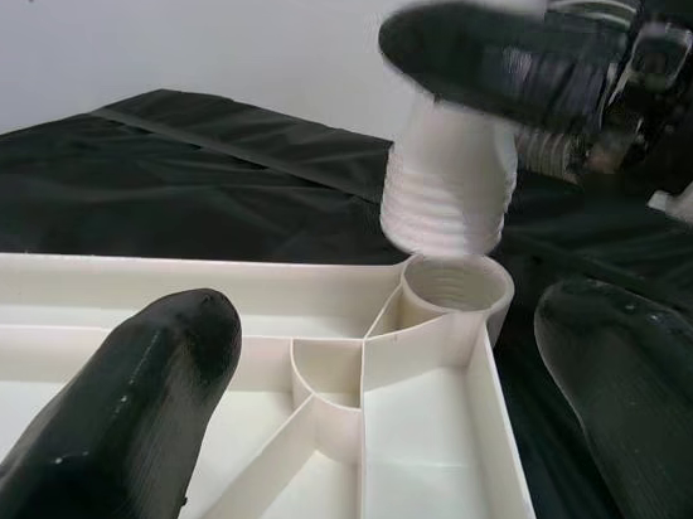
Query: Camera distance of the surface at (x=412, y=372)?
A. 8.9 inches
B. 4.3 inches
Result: A
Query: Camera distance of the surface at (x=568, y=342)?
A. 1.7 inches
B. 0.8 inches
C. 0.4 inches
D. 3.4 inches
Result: D
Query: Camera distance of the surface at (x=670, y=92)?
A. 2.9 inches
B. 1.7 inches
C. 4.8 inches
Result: C
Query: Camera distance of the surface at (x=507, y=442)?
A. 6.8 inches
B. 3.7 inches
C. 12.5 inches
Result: A
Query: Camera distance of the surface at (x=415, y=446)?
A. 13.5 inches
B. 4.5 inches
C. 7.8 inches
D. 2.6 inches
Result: C
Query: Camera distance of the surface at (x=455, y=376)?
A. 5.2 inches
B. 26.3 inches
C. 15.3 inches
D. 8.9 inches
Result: D
